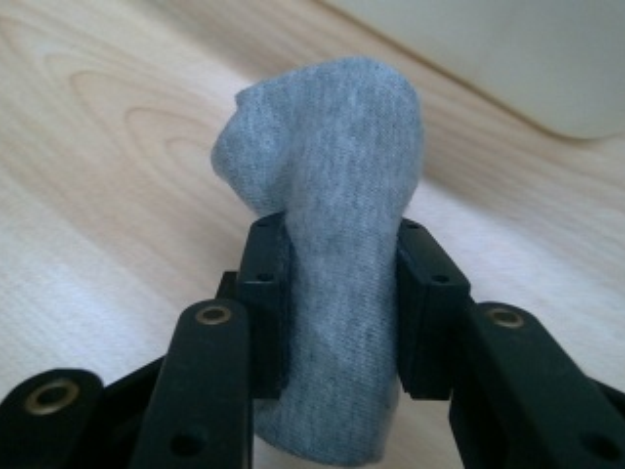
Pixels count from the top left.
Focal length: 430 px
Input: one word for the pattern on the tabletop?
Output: Woodgrain
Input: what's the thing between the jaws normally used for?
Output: Most likely worn on a foot
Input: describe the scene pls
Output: A black two-jaw gripper is holding a bundled grey knitted fabric item that looks like a sock. Below it is a light wood-look surface, and part of a pale, smooth object with a rounded corner shows at the top right.
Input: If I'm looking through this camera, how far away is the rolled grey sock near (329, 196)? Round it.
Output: 8cm
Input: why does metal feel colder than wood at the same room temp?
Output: Metal conducts heat away from your skin faster than wood does.
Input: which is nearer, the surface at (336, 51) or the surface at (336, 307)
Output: the surface at (336, 307)
